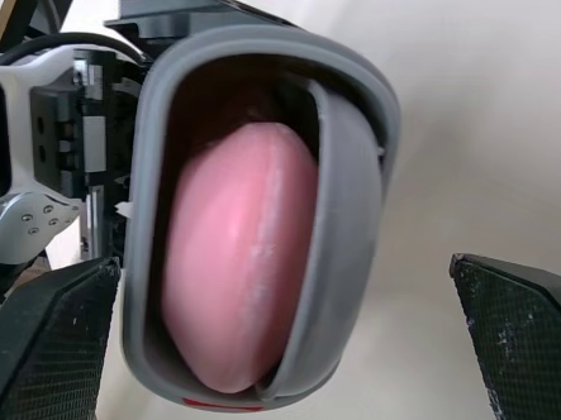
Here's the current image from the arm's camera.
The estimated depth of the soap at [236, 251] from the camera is 2.9 inches.
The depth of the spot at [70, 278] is 2.9 inches.
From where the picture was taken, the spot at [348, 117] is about 3.2 inches away.
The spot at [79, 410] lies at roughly 2.8 inches from the camera.
